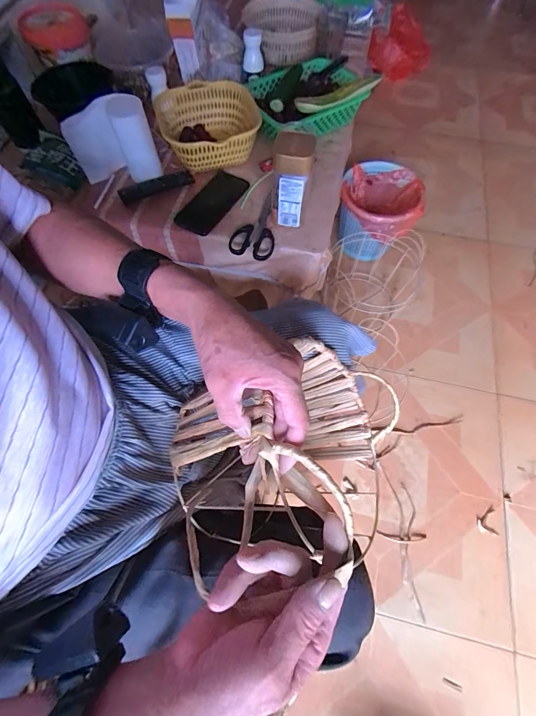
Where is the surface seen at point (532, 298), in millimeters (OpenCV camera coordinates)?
(863, -194, 1050)

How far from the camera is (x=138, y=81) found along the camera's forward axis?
727 mm

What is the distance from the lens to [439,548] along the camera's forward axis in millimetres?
761

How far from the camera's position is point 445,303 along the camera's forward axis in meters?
1.050

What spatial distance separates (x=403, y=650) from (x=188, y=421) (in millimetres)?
733

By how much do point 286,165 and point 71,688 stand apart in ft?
2.024

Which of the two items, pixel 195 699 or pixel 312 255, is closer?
pixel 195 699

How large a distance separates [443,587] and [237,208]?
93.4 centimetres

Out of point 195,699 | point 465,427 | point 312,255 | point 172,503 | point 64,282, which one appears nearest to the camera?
point 195,699

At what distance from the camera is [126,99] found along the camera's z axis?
1.824ft

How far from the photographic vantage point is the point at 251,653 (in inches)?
8.04

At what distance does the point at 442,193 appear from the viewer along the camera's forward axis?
120.9 cm

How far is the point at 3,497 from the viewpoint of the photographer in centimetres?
24.9

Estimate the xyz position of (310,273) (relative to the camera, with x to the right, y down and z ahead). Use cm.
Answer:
(8.2, -16.5, 63.2)

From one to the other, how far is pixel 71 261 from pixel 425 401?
0.895 metres

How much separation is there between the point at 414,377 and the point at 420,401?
0.229ft

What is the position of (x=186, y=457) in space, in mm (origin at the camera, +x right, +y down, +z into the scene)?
(-91, 110, 358)

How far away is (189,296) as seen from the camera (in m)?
0.273

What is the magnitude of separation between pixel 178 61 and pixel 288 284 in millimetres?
613

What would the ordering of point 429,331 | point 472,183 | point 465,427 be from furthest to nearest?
1. point 472,183
2. point 429,331
3. point 465,427

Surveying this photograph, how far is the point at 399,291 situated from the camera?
1047mm

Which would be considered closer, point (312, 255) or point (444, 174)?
point (312, 255)

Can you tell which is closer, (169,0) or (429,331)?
(169,0)
